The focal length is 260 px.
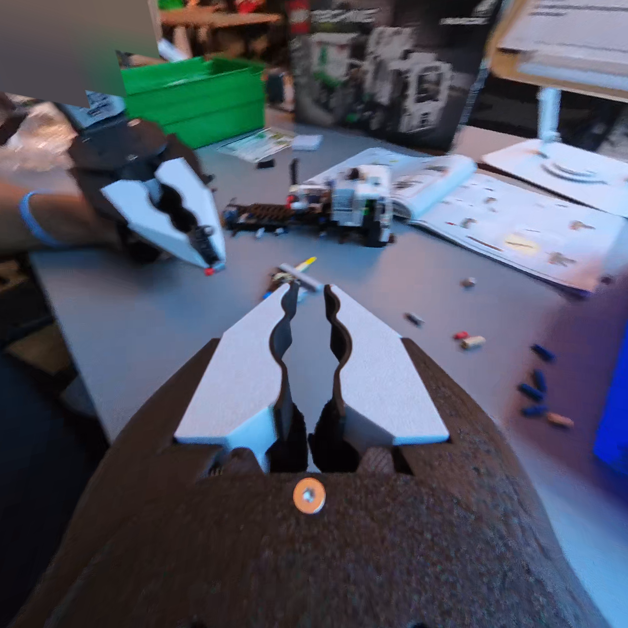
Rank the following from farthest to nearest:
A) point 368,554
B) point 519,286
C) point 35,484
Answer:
point 519,286
point 35,484
point 368,554

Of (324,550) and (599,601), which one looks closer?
(324,550)

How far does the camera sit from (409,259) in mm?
298

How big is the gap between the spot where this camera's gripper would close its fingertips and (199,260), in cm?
9.6

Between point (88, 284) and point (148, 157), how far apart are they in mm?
167

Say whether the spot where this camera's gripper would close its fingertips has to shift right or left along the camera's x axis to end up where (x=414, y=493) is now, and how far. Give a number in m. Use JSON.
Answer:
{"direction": "right", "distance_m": 0.020}

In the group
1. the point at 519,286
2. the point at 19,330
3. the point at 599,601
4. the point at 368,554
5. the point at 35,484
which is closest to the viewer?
the point at 368,554

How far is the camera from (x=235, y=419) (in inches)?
2.66

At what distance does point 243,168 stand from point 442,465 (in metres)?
0.519

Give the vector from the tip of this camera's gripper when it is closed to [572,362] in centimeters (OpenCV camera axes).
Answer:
(20.9, 5.4, 5.9)

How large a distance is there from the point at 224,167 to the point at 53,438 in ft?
1.453

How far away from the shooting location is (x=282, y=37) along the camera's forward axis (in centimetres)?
328.1

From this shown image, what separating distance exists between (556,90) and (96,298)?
2.064 feet

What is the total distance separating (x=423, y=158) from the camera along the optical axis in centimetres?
44.0

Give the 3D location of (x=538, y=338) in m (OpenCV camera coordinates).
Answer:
(0.194, 0.021, 0.227)

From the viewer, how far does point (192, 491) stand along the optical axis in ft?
0.165

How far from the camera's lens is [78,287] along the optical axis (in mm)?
289

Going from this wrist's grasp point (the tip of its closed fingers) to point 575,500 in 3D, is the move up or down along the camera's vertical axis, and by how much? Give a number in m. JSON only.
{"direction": "down", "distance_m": 0.126}

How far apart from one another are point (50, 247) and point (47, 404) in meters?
0.195

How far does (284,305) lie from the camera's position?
0.377ft

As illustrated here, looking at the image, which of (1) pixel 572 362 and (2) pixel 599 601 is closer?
(2) pixel 599 601

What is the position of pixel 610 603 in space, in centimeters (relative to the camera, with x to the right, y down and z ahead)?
(14.7, 14.4, 13.1)

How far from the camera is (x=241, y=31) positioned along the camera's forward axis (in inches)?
113.67

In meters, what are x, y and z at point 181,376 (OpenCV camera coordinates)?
(-0.040, 0.019, 0.080)

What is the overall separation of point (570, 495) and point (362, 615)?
0.202 meters

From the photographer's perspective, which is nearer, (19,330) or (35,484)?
(35,484)

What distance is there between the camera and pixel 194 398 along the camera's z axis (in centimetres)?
7.3
